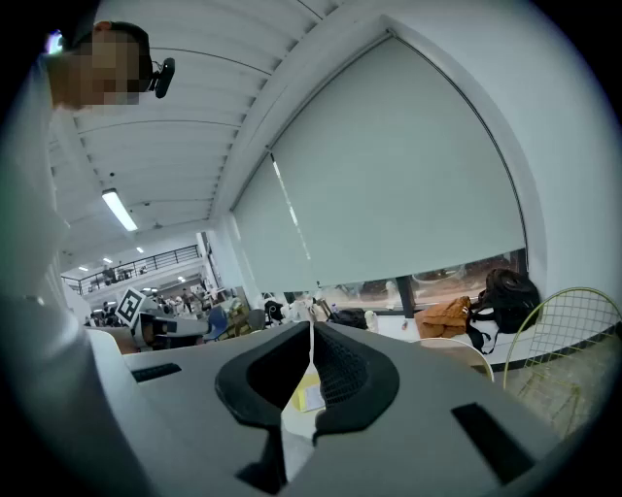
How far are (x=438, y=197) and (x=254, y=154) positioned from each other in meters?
2.014

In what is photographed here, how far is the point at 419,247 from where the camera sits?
0.842m

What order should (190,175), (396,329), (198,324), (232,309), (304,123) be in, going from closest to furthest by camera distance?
(198,324) → (396,329) → (304,123) → (190,175) → (232,309)

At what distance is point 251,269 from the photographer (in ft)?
9.089

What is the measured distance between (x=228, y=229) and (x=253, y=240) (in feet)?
2.652

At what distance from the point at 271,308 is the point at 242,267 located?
117.8 centimetres

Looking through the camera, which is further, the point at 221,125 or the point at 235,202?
the point at 235,202

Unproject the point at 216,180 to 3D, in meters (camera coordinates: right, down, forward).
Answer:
(-1.642, -1.205, 2.170)

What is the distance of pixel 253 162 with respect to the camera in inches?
70.55

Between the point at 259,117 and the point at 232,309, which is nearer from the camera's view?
the point at 259,117

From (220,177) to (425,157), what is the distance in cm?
275.9

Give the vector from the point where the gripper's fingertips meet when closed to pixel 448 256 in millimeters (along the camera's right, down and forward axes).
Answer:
(867, -6, 616)

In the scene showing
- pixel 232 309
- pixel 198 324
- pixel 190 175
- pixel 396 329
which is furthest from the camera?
pixel 232 309

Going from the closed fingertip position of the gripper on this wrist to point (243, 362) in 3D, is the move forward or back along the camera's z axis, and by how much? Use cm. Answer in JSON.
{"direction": "back", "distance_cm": 5.4}

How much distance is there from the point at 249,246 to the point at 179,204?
1646mm

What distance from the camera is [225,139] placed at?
1501mm

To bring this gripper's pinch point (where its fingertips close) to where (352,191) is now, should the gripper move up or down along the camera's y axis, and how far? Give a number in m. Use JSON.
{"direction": "up", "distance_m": 0.503}

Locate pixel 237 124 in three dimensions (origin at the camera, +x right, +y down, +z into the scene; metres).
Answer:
(-0.895, -1.529, 1.375)

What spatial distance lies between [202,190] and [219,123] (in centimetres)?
141.0

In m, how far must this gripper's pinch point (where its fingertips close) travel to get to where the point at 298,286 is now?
1.787

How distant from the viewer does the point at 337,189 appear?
3.827 ft

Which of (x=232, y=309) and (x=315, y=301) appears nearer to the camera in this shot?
(x=315, y=301)

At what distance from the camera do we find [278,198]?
1.708 meters

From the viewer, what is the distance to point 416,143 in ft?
2.284

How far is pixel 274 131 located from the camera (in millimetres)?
1389

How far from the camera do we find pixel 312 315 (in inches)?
58.26

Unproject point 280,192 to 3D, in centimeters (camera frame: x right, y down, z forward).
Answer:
(-35.9, -67.0, 166.0)
